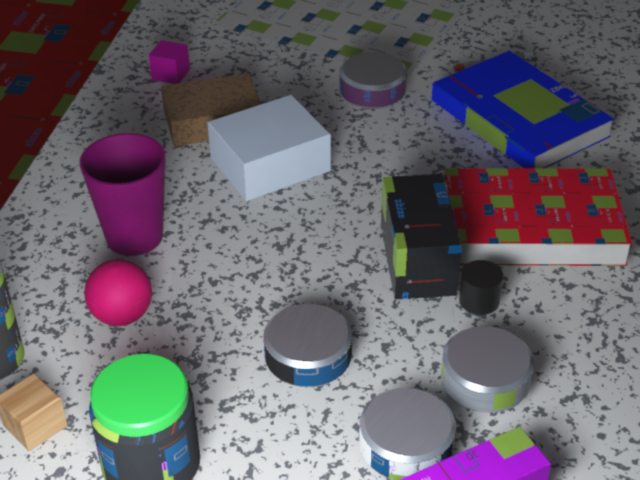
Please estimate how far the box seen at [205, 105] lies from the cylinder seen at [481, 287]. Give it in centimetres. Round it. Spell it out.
Forty-four centimetres.

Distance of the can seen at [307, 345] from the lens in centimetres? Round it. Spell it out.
One hundred seven centimetres.

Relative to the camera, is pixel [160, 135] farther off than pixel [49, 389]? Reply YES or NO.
YES.

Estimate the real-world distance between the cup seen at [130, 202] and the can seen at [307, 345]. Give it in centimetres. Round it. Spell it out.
Twenty-four centimetres.

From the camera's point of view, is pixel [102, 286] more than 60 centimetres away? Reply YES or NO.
YES.

